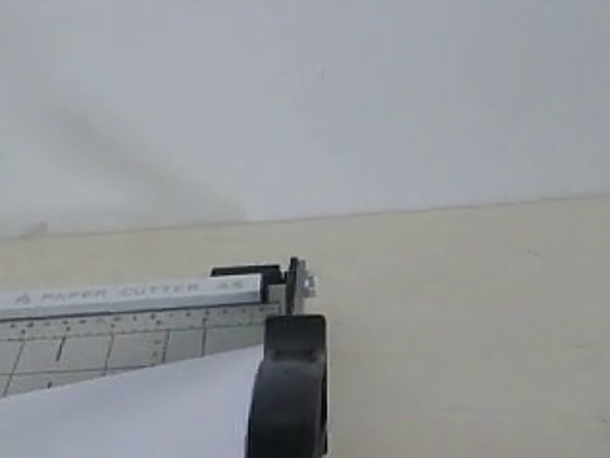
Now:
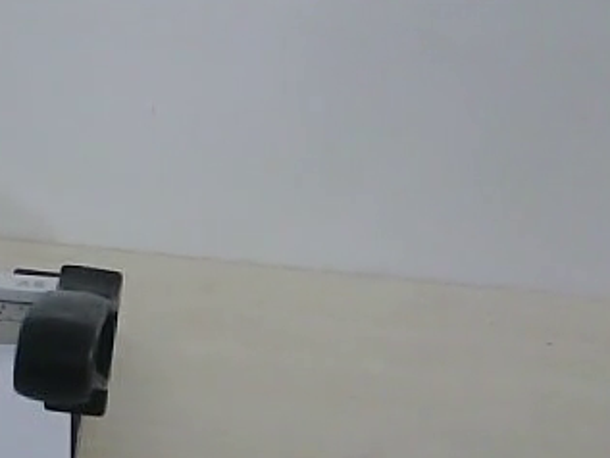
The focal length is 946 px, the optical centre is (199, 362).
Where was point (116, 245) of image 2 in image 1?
[306, 214]
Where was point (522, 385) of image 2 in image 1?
out of view
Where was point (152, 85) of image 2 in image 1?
[319, 51]
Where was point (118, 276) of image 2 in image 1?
[321, 322]
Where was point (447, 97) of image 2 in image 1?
out of view
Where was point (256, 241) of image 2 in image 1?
[450, 185]
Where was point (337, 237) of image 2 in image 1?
[538, 166]
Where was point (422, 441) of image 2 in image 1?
out of view
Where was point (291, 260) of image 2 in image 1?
[490, 198]
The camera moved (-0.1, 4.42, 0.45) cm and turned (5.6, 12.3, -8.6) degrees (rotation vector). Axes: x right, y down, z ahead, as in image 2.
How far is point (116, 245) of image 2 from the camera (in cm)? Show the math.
In image 1: (306, 214)
Lens distortion: small
Without the rotation = (306, 214) rotated by (-5.6, -12.3, 8.6) degrees = (116, 310)
Parallax in y = 310 - 245 = 65 px
Pixels from centre = 310 - 362 = -52 px
Depth = (focal length * move down - pixels from centre * move ahead) / parallax = (946 * 4.42 - (-52) * 0.45) / 65 = (4181.32 - (-23.4)) / 65 = 4204.72 / 65 = 64.7 cm
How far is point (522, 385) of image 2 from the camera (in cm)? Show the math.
In image 1: out of view, so can't triangulate
Depth: about 55.6 cm
